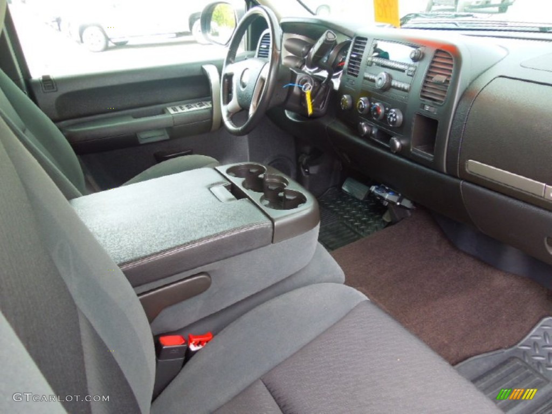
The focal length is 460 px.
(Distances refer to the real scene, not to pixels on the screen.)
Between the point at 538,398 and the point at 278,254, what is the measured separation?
2.85ft

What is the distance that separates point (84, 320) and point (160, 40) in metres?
1.93

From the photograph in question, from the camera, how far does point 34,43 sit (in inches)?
70.4

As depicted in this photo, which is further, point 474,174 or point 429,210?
point 429,210

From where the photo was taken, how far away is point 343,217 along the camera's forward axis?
2092 millimetres

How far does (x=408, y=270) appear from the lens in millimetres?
1751

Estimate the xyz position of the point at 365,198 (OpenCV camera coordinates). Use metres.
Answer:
(0.42, -0.04, 2.14)

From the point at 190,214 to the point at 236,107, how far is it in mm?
876

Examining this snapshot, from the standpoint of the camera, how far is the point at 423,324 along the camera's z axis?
4.93 feet

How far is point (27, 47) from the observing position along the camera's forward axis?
174cm

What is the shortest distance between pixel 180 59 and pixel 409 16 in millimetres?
983

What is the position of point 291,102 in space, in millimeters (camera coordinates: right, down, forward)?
(56, -369, 1611)

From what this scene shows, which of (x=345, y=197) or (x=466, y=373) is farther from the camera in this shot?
(x=345, y=197)

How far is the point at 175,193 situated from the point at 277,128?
1.27 m

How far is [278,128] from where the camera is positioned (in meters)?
2.22

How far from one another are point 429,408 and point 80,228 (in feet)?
1.91

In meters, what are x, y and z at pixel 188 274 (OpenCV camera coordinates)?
(-0.16, 0.12, 0.85)

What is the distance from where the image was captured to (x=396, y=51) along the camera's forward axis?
4.58ft

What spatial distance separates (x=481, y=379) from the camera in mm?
1304

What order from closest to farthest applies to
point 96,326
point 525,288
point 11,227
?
point 11,227 < point 96,326 < point 525,288

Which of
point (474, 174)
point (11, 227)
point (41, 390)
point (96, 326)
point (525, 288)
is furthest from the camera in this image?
point (525, 288)

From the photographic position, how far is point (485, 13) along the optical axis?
1.52 metres

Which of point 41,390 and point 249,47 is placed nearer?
point 41,390
